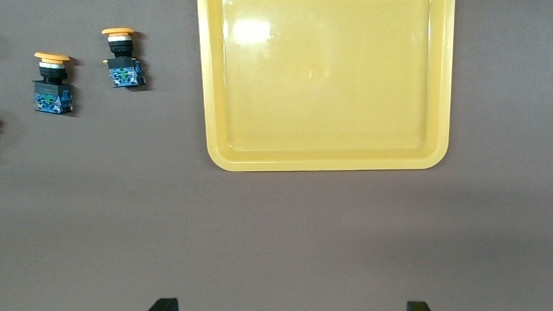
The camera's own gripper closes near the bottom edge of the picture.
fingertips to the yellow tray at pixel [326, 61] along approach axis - 0.398 m.
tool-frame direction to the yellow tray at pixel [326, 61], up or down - Up.
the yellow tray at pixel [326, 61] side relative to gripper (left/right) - Right.
